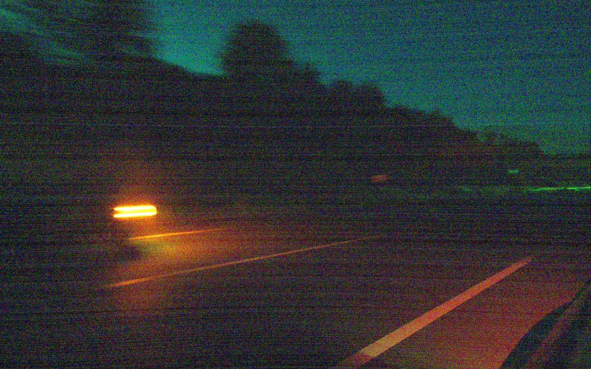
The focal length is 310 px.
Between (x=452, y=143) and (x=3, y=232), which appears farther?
(x=452, y=143)

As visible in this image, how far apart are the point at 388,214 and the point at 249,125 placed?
16.0 m

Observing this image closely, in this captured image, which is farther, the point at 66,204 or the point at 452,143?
the point at 452,143

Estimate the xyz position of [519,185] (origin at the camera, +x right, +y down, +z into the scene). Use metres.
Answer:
(35.94, 0.71, 48.12)

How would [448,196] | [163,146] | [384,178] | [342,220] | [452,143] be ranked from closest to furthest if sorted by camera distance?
[342,220]
[163,146]
[448,196]
[384,178]
[452,143]

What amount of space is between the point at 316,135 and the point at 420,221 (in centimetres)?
2049

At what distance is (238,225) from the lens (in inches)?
418

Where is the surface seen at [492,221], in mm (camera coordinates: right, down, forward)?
(8022, 1538, 12163)

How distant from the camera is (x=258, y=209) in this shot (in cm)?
1563

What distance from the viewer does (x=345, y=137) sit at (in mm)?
31801

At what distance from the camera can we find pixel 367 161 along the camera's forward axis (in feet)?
108

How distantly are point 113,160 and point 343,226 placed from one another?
13.6 m

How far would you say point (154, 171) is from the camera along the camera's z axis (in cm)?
1772

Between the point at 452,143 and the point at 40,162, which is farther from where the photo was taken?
the point at 452,143

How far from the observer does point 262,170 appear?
23.4m

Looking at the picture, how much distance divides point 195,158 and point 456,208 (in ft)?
54.9

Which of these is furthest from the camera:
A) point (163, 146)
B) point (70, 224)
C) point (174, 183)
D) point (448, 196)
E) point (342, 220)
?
point (448, 196)

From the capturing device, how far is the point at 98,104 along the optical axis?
63.2ft

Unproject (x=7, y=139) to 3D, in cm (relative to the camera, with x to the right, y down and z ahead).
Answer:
(-1394, -197, 1500)

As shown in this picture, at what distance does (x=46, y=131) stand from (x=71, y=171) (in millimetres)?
4294

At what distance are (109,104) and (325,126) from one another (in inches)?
805

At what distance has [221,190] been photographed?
18123 millimetres

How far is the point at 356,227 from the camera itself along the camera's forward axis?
10.2 metres
